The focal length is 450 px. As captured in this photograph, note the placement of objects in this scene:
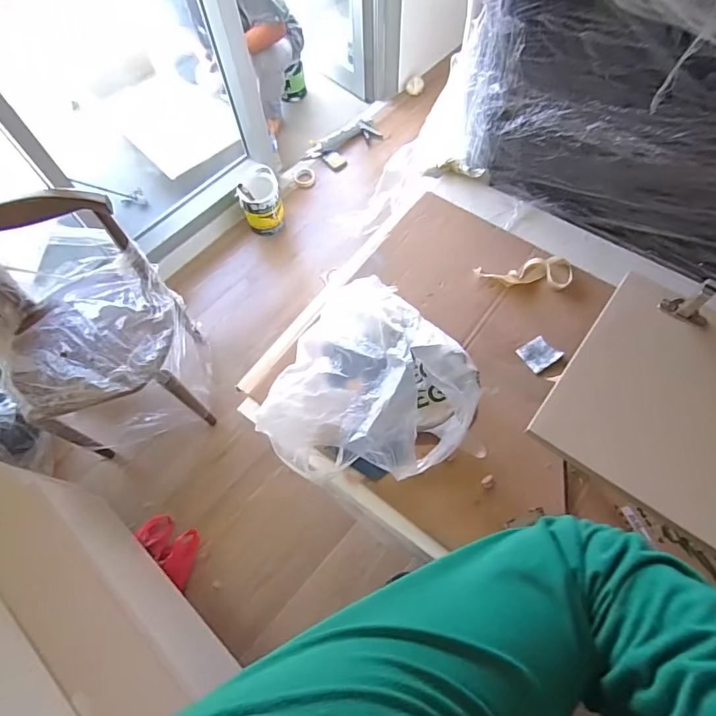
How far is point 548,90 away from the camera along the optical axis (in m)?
0.846

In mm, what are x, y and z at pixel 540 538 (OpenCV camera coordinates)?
(111, 110, 276)

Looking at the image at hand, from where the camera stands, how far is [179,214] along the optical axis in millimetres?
1901

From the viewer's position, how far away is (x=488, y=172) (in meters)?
1.044

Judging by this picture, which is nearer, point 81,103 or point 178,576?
point 178,576

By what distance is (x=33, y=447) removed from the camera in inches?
62.92

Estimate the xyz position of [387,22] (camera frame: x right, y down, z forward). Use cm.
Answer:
(13.2, -150.8, 204.4)

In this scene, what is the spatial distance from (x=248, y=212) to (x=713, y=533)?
175.4 cm

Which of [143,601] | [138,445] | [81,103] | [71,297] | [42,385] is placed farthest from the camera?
[81,103]

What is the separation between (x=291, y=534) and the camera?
1567 mm

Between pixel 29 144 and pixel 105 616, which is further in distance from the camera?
pixel 29 144

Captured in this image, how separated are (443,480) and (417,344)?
25.1 centimetres

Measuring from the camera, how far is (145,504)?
158.9 centimetres

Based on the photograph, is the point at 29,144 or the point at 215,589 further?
the point at 215,589

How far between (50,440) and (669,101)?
1983 millimetres

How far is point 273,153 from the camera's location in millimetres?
2065

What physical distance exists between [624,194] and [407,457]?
67.7cm

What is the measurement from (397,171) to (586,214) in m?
0.445

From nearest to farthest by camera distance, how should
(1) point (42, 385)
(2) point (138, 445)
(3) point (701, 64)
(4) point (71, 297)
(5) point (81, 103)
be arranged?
(3) point (701, 64)
(1) point (42, 385)
(4) point (71, 297)
(2) point (138, 445)
(5) point (81, 103)

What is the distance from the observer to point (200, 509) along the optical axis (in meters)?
1.507

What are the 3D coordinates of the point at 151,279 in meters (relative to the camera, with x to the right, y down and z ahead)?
(-0.624, -0.236, 1.371)

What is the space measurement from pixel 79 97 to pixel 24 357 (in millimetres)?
1501

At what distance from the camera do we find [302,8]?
2.338 metres
